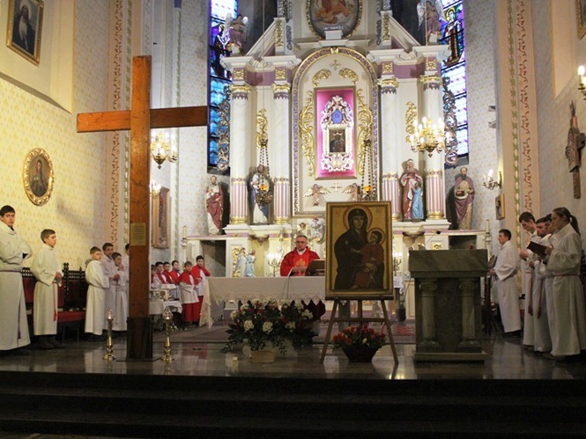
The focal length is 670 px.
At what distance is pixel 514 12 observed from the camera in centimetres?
1329

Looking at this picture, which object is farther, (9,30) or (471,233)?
(471,233)

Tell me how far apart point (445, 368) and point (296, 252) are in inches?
160

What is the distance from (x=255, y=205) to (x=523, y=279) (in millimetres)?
9282

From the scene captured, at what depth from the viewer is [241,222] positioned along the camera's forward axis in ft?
62.9

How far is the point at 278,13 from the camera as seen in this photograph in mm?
20589

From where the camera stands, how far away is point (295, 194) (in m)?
19.7

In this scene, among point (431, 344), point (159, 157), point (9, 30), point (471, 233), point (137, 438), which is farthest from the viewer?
point (471, 233)

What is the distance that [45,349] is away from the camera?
927cm

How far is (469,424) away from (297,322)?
306 cm

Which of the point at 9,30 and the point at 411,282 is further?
the point at 411,282

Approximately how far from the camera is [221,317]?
16.7 m

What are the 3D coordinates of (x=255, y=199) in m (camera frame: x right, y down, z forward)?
(-1.10, -0.59, 19.35)

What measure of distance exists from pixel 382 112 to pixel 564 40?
8622mm

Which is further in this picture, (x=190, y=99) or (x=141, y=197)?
(x=190, y=99)

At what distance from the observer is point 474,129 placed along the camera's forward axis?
19654mm

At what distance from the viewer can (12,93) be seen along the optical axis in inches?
406

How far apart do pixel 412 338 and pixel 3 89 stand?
294 inches

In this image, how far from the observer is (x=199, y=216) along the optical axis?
20.3 metres

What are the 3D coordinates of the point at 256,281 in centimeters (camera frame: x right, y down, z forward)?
(-50, 86, 926)

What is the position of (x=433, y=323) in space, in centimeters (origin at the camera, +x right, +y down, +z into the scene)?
(157, 116, 744)

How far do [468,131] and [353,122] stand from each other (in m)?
3.41

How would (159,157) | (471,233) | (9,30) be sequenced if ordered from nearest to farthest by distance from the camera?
(9,30) < (159,157) < (471,233)
